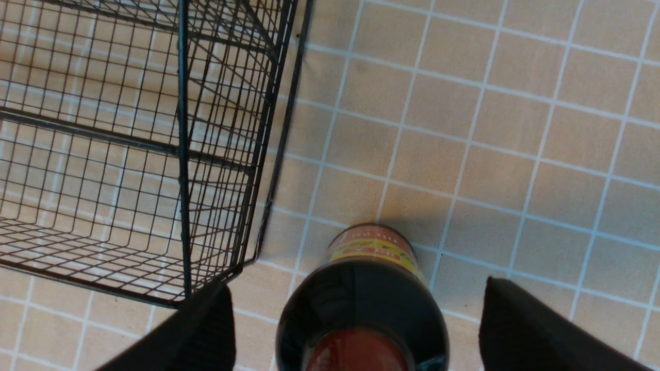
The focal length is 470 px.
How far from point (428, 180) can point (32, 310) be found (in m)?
0.31

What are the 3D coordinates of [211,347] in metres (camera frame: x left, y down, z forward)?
(0.028, 0.033, 0.102)

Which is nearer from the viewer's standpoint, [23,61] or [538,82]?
[538,82]

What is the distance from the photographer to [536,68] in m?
0.32

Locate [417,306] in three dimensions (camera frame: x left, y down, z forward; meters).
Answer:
(-0.027, 0.040, 0.165)

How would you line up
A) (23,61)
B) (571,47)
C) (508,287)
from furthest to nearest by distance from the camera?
(23,61) → (571,47) → (508,287)

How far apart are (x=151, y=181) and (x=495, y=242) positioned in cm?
25.1

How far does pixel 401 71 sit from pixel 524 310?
260 millimetres

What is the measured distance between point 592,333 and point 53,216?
15.60 inches

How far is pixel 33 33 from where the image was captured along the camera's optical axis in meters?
0.35

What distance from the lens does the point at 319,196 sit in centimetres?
33.6

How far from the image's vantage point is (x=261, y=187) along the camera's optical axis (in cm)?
33.8

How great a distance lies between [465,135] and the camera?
0.33 metres

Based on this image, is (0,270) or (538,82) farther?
(0,270)

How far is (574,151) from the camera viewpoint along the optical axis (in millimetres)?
323

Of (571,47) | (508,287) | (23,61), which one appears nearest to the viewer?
(508,287)

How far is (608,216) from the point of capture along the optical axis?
1.057ft

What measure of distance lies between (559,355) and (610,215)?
0.934 feet

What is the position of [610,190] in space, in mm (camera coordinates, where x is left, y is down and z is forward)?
(-185, -2, 322)

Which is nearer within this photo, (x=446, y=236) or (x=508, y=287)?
(x=508, y=287)

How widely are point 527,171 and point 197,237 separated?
23.9 centimetres

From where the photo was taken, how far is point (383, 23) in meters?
0.33

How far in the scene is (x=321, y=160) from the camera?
335 mm
